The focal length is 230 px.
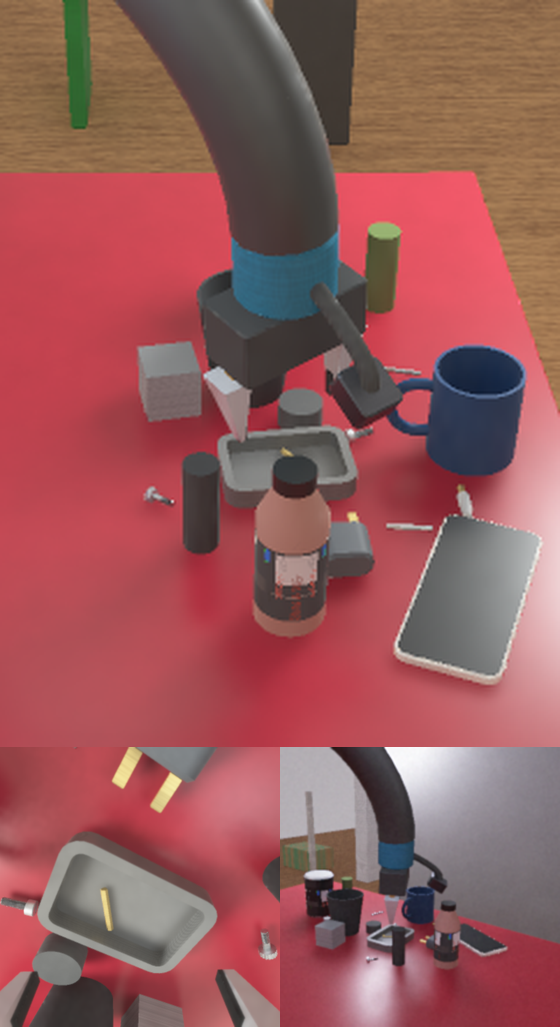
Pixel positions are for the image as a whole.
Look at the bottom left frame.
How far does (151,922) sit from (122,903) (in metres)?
0.026

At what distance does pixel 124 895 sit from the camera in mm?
156

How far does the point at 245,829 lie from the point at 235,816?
0.010m

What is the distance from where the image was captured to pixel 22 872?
6.01 inches

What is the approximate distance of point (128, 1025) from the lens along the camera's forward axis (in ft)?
0.691

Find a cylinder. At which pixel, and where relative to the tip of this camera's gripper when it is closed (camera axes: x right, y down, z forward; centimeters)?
(60, 960), offset (-5.3, 1.4, 6.2)

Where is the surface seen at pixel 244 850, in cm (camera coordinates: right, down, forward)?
(6.3, -2.2, 14.1)

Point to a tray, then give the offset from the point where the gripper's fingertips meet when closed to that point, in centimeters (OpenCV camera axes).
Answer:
[134, 905], offset (0.1, -2.7, 5.7)

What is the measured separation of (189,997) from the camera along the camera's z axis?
0.215 meters

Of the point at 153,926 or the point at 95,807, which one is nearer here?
the point at 95,807

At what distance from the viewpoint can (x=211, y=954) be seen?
18.6cm

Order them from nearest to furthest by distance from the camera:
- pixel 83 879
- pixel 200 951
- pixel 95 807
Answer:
pixel 95 807 → pixel 83 879 → pixel 200 951

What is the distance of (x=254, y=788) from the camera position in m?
0.123

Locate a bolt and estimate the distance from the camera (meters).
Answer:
[21, 905], 0.158 meters

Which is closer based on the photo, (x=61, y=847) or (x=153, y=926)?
(x=61, y=847)

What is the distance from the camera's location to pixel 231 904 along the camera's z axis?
0.527ft

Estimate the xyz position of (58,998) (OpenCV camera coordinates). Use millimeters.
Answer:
(-67, 91, 184)

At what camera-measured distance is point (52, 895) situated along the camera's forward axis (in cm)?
14.0

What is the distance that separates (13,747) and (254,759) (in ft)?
0.401

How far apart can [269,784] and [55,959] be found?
0.565 ft
